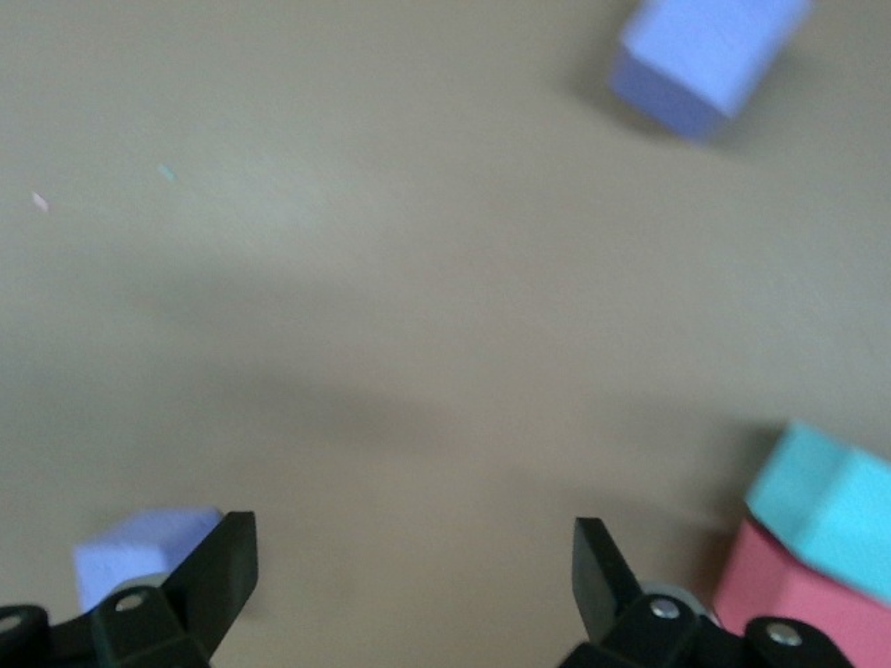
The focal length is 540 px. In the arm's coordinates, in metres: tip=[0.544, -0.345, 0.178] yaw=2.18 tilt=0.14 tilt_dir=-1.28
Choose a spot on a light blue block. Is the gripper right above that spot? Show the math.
Light blue block: at (822, 493)
Going straight down, the gripper lands at: (472, 424)
Error right in the picture ≈ 0.178 m
Error up in the picture ≈ -0.022 m
Picture right, in the arm's axes = (cos(yaw), sin(yaw)) = (cos(2.18), sin(2.18)) = (-0.572, 0.820)
Picture up, in the arm's axes = (-sin(yaw), cos(yaw)) = (-0.820, -0.572)
Move = error right × picture right + error up × picture up = 0.178 × (-0.572, 0.820) + (-0.022) × (-0.820, -0.572) = (-0.084, 0.159) m
New position = tip + move = (0.544, -0.345) + (-0.084, 0.159) = (0.460, -0.186) m
Length of the move = √((-0.084)² + 0.159²) = 0.180 m
Lined up (within 0.02 m)? 0.180 ≥ 0.02, so no
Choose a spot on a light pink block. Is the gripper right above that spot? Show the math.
Light pink block: at (766, 583)
Going straight down, the gripper lands at: (472, 424)
Error right in the picture ≈ 0.161 m
Error up in the picture ≈ -0.077 m
Picture right, in the arm's axes = (cos(yaw), sin(yaw)) = (cos(2.18), sin(2.18)) = (-0.572, 0.820)
Picture up, in the arm's axes = (-sin(yaw), cos(yaw)) = (-0.820, -0.572)
Move = error right × picture right + error up × picture up = 0.161 × (-0.572, 0.820) + (-0.077) × (-0.820, -0.572) = (-0.029, 0.176) m
New position = tip + move = (0.544, -0.345) + (-0.029, 0.176) = (0.515, -0.169) m
Length of the move = √((-0.029)² + 0.176²) = 0.178 m
Lined up (within 0.02 m)? 0.178 ≥ 0.02, so no
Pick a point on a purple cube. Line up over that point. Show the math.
Purple cube: at (149, 543)
Going straight down, the gripper lands at: (472, 424)
Error right in the picture ≈ -0.197 m
Error up in the picture ≈ -0.069 m
Picture right, in the arm's axes = (cos(yaw), sin(yaw)) = (cos(2.18), sin(2.18)) = (-0.572, 0.820)
Picture up, in the arm's axes = (-sin(yaw), cos(yaw)) = (-0.820, -0.572)
Move = error right × picture right + error up × picture up = -0.197 × (-0.572, 0.820) + (-0.069) × (-0.820, -0.572) = (0.169, -0.122) m
New position = tip + move = (0.544, -0.345) + (0.169, -0.122) = (0.713, -0.467) m
Length of the move = √(0.169² + (-0.122)²) = 0.208 m
Lined up to begin with (within 0.02 m)? 0.208 ≥ 0.02, so no
